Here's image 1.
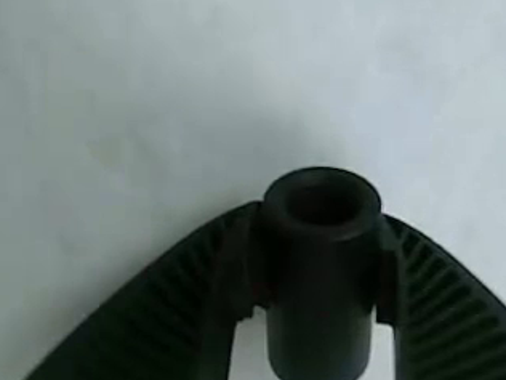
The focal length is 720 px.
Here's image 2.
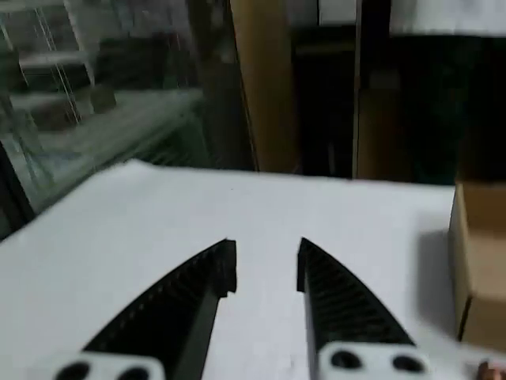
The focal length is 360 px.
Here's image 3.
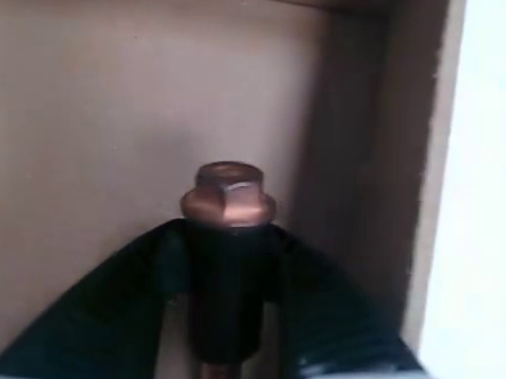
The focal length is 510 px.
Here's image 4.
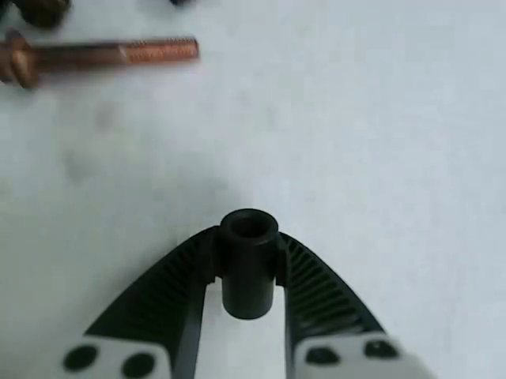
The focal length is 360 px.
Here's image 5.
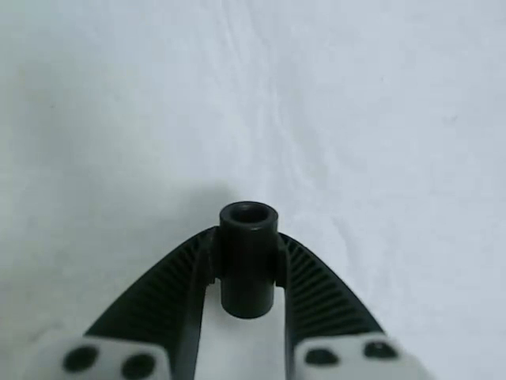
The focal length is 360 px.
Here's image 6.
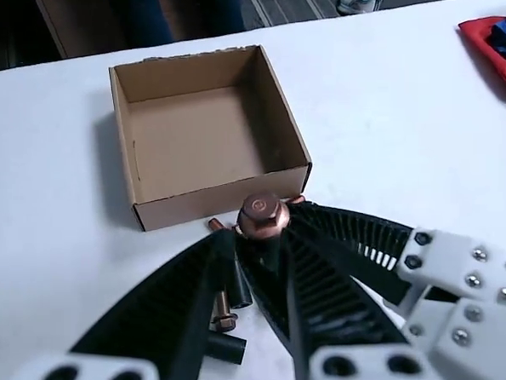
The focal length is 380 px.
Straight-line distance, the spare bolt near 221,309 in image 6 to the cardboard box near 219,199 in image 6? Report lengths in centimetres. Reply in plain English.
Best guess: 9.0 cm.

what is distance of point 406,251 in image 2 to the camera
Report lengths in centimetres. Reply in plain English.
About 38.5 cm.

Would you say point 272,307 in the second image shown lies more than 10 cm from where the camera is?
Yes

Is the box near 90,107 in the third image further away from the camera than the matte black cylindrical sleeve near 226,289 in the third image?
Yes

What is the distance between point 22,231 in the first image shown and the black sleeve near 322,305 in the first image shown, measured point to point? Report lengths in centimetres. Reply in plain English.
Roughly 5.7 cm.

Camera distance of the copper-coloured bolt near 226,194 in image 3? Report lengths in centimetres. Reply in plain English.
The camera is 11.8 cm from the copper-coloured bolt near 226,194 in image 3.

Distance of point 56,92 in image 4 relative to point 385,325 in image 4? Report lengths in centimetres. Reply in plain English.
roughly 16.6 cm

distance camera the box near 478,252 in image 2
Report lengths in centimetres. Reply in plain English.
Approximately 36.7 cm.

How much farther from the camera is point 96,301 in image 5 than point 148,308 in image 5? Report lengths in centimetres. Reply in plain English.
5.6 cm.

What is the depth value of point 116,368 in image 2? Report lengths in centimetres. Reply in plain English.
7.0 cm from the camera.

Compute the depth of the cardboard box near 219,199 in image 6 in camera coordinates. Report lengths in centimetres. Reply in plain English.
The cardboard box near 219,199 in image 6 sits about 32.8 cm away.

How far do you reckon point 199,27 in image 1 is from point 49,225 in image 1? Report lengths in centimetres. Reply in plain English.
Just about 4.5 cm.

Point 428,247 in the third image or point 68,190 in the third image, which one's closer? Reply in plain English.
The nearer one is point 428,247 in the third image.

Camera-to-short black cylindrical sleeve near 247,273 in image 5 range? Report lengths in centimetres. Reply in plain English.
It's roughly 12.4 cm from the lens.

